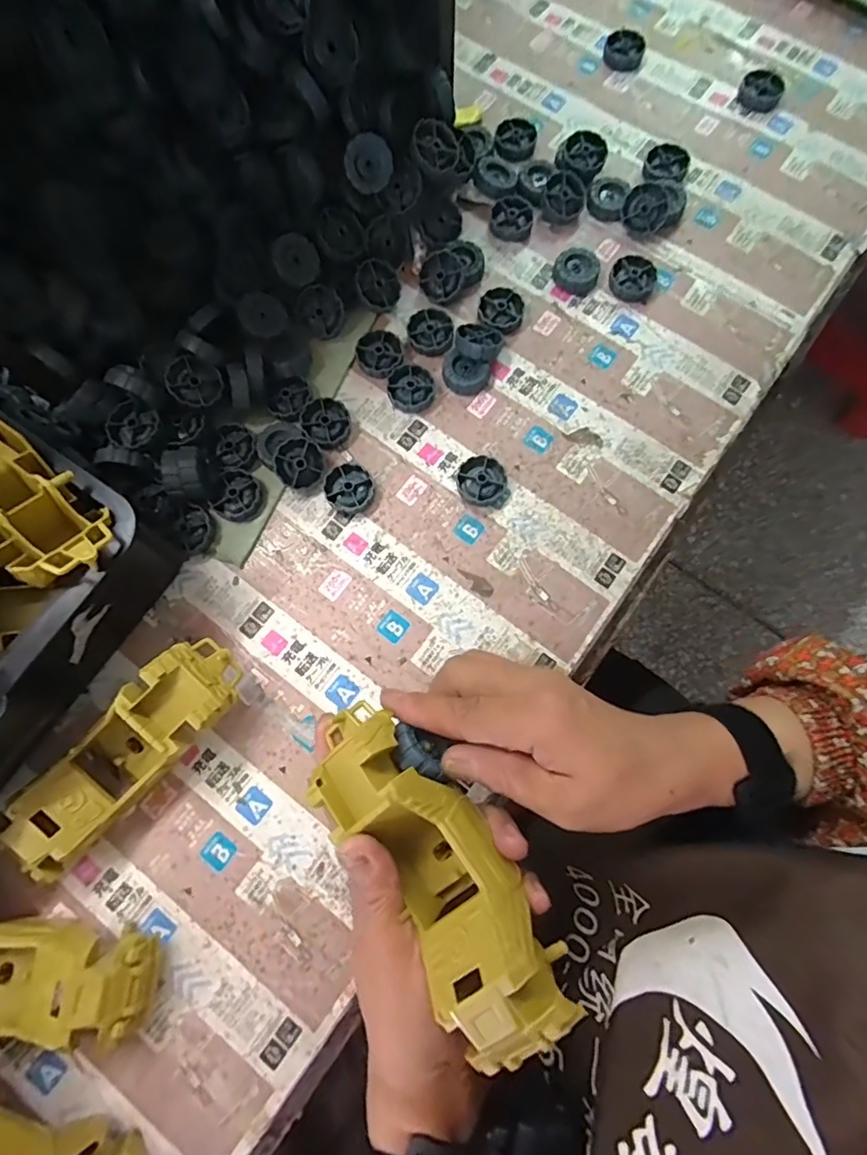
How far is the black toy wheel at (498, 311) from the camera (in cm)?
45.5
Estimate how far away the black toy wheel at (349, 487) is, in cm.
41.9
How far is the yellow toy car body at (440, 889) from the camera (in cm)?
26.8
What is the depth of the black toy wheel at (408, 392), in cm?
43.7
